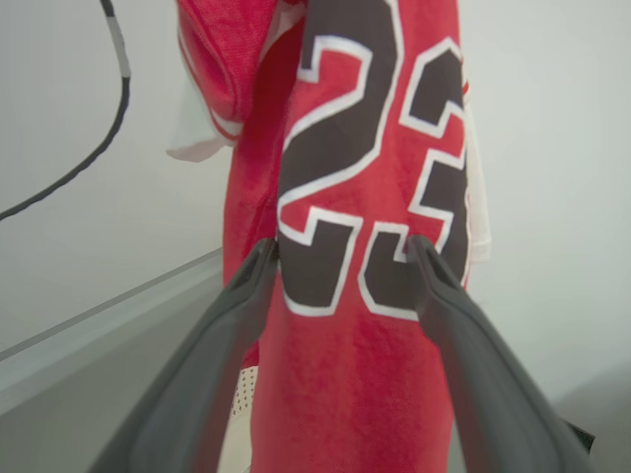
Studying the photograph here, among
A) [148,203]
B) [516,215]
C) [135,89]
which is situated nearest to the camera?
[516,215]

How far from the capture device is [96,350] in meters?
0.669

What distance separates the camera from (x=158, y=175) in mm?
630

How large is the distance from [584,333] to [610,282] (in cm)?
9.2

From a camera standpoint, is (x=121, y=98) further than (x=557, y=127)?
Yes

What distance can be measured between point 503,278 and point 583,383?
0.205 metres

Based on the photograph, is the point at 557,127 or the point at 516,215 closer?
the point at 557,127

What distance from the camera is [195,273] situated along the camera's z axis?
787 mm

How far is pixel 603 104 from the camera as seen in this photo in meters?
0.368

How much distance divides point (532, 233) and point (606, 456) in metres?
0.404

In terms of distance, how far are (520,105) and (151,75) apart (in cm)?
57.7

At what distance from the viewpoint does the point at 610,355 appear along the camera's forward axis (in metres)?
0.451

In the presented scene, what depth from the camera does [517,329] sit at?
527 millimetres

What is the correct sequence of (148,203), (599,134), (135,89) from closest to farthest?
(599,134), (135,89), (148,203)

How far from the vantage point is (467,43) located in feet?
1.417

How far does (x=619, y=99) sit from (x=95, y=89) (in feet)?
2.371

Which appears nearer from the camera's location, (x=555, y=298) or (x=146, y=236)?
(x=555, y=298)

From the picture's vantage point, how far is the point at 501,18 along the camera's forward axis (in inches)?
15.81

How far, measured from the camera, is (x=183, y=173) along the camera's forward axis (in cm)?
66.7

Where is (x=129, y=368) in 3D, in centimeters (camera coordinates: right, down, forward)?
(-38.6, 27.5, 68.3)

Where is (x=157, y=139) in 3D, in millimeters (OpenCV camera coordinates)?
(-288, -178, 600)

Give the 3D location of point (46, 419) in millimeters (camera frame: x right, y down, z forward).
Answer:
(-478, 326, 574)

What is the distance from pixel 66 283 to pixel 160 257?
0.169 meters
